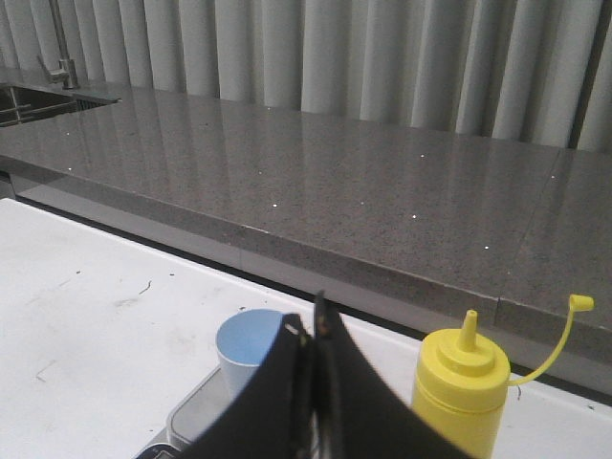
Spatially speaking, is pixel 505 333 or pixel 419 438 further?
pixel 505 333

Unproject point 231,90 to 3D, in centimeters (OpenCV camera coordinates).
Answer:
(-21.5, -38.7, 142.5)

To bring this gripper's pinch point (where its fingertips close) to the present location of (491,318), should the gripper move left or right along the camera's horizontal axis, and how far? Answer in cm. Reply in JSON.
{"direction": "right", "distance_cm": 20.7}

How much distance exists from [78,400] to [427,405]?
0.381 metres

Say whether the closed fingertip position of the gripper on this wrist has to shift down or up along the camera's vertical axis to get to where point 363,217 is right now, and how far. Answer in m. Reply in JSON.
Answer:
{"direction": "up", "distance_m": 0.033}

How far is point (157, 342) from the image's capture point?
594mm

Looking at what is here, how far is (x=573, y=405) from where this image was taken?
50.1 centimetres

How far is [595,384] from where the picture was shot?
50.8 centimetres

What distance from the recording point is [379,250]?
0.611m

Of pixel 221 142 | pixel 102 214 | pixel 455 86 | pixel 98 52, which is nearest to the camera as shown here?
pixel 102 214

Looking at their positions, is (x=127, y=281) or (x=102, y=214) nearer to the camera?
(x=127, y=281)

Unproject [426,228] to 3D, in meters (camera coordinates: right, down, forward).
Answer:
(0.173, 0.013, 0.664)

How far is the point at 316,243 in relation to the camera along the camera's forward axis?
0.627 m

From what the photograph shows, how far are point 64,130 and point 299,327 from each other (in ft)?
3.807

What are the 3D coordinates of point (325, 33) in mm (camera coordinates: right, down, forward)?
(57, -469, 1202)

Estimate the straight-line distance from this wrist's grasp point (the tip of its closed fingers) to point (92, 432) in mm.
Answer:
454

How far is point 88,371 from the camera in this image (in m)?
0.550

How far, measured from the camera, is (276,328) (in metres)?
0.441

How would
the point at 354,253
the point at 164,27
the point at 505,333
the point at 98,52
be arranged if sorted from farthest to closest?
the point at 98,52, the point at 164,27, the point at 354,253, the point at 505,333

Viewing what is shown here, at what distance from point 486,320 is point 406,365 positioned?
10.5cm

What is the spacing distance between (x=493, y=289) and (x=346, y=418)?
1.662 feet

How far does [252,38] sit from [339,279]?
97.4 cm

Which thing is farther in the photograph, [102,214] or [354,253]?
[102,214]

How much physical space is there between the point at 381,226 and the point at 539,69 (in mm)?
607

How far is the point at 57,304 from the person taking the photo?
26.14 inches

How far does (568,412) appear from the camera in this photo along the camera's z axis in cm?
49.3

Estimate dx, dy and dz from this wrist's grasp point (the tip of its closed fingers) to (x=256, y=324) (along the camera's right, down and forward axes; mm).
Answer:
(-47, 69, 331)
